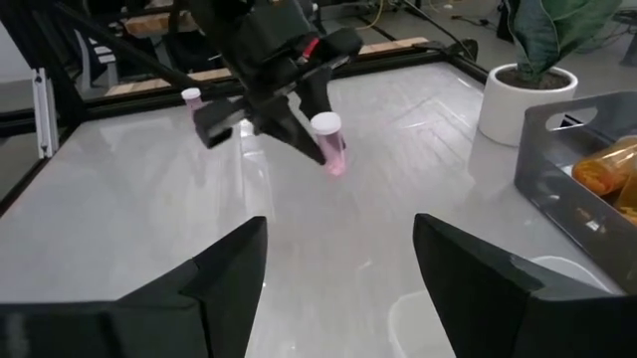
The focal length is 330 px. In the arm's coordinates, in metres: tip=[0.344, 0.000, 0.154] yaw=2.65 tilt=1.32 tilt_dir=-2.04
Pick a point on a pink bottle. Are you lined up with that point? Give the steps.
Pink bottle: pixel (325, 120)
Spot straight below the gripper: below the image
Error right in the image: about -0.007 m
Error up in the image: about 0.181 m
Image right, in the arm's axes = (cos(yaw), sin(yaw)) = (cos(2.65), sin(2.65)) = (-0.882, 0.472)
Image up, in the arm's axes = (-sin(yaw), cos(yaw)) = (-0.472, -0.882)
Move = error right * image right + error up * image up = -0.007 * (-0.882, 0.472) + 0.181 * (-0.472, -0.882) = (-0.079, -0.163) m
Goal = tip + move = (0.344, 0.000) + (-0.079, -0.163) = (0.265, -0.163) m
Distance to move = sqrt((-0.079)^2 + (-0.163)^2) = 0.181 m
Lined up (within 0.02 m)? 0.181 >= 0.02, so no
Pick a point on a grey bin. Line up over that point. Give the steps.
Grey bin: pixel (595, 227)
Spot straight below the gripper: below the image
Error right in the image: about 0.198 m
Error up in the image: about 0.108 m
Image right, in the arm's axes = (cos(yaw), sin(yaw)) = (cos(2.65), sin(2.65)) = (-0.882, 0.472)
Image up, in the arm's axes = (-sin(yaw), cos(yaw)) = (-0.472, -0.882)
Move = error right * image right + error up * image up = 0.198 * (-0.882, 0.472) + 0.108 * (-0.472, -0.882) = (-0.226, -0.002) m
Goal = tip + move = (0.344, 0.000) + (-0.226, -0.002) = (0.118, -0.002) m
Distance to move = sqrt((-0.226)^2 + (-0.002)^2) = 0.226 m
Already lined up (within 0.02 m)? 0.226 >= 0.02, so no
